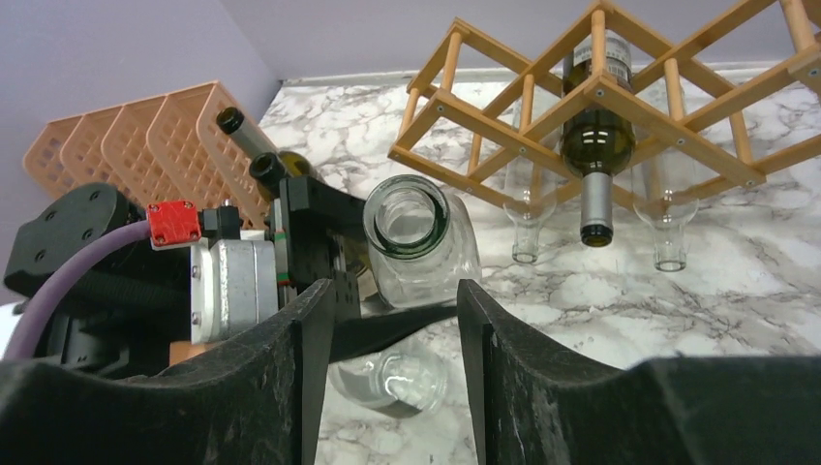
Is it true that the part of the wine rack near (674,128) is anywhere but the right half of the image? no
Mirror this picture across its vertical midline: is the wine bottle near (596,149) now left or right of centre? left
